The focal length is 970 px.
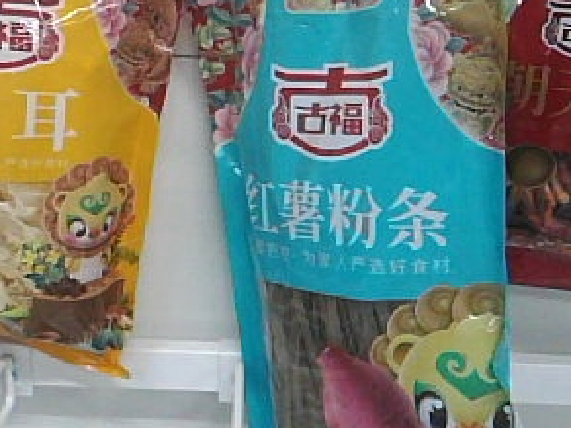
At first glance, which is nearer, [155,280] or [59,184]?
[59,184]

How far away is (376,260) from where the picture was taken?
48.2cm

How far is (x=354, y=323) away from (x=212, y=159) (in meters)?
0.141

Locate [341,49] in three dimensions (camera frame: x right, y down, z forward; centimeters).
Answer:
(2.8, -8.2, 48.3)

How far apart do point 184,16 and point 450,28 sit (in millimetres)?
165

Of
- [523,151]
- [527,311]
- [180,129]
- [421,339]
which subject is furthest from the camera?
[527,311]

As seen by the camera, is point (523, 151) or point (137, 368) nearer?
point (523, 151)

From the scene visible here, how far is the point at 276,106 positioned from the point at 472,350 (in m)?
0.160

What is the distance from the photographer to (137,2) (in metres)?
0.508

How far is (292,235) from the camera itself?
0.511m

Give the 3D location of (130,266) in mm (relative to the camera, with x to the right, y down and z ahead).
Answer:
(-91, 31, 563)

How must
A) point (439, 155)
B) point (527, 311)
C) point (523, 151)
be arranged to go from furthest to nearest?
point (527, 311) → point (523, 151) → point (439, 155)

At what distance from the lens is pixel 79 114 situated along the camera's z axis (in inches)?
19.99

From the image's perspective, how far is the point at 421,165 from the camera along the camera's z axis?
0.459m

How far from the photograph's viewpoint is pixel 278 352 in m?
0.554

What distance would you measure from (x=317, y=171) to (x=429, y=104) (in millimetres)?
72

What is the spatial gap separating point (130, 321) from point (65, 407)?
0.340ft

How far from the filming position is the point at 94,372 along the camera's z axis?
0.605 m

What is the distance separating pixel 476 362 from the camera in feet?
1.562

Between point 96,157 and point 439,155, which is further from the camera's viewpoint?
point 96,157

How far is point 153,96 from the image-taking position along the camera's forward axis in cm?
53.3

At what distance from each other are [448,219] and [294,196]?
86mm

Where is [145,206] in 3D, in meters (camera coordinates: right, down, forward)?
(-0.080, -0.004, 0.552)
